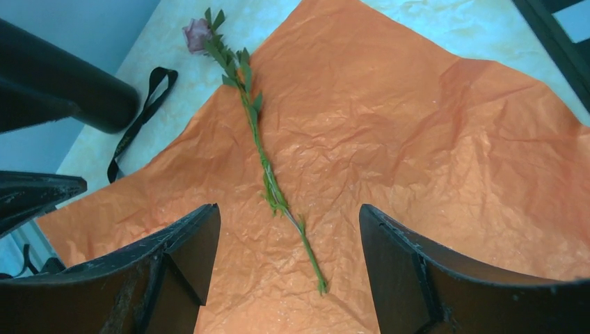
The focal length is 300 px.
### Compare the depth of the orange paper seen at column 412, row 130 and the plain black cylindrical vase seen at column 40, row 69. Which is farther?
The plain black cylindrical vase, it's more distant.

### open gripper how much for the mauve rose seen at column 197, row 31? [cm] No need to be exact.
The mauve rose seen at column 197, row 31: about 4 cm.

